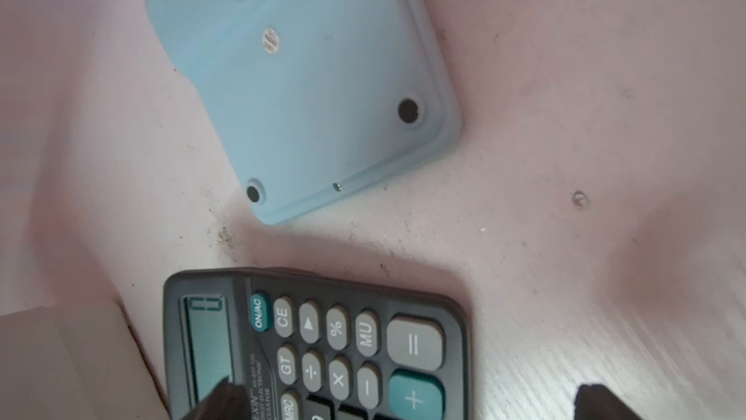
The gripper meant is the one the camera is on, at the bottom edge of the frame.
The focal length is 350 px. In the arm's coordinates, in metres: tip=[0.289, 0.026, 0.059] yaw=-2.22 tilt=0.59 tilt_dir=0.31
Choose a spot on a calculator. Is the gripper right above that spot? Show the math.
Calculator: pixel (348, 358)
Where the gripper would land: (484, 323)
Offset right in the picture ≈ -0.056 m
Offset up in the picture ≈ -0.022 m
Picture right, in the arm's axes = (cos(yaw), sin(yaw)) = (cos(-2.22), sin(-2.22)) = (-0.605, -0.797)
Picture up, in the arm's axes = (-sin(yaw), cos(yaw)) = (0.797, -0.605)
Move = offset right * picture right + offset up * picture up = -0.056 * (-0.605, -0.797) + (-0.022) * (0.797, -0.605) = (0.016, 0.058) m
New position = tip + move = (0.289, 0.026) + (0.016, 0.058) = (0.305, 0.084) m
Length of the move = sqrt(0.016^2 + 0.058^2) = 0.060 m
Lined up (within 0.02 m)? 0.060 >= 0.02, so no
